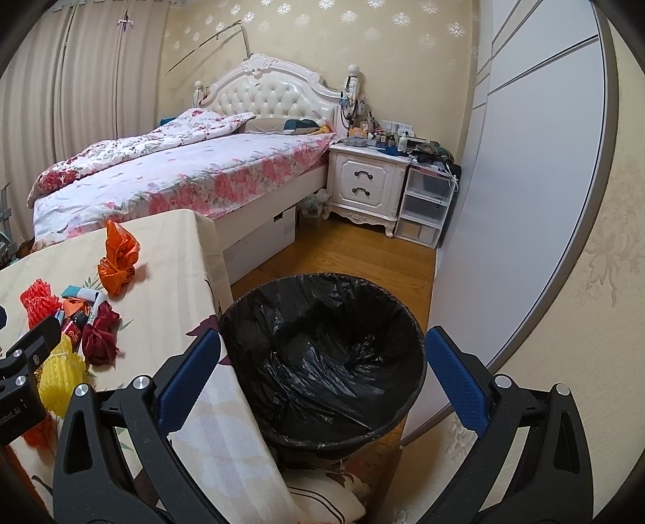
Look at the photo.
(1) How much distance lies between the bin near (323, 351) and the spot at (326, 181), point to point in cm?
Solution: Roughly 149 cm.
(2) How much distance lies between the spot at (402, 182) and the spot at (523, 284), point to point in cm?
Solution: Roughly 131 cm.
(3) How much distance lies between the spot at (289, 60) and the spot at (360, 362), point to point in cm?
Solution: Roughly 235 cm.
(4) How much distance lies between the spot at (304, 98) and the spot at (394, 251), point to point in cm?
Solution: Roughly 143 cm.
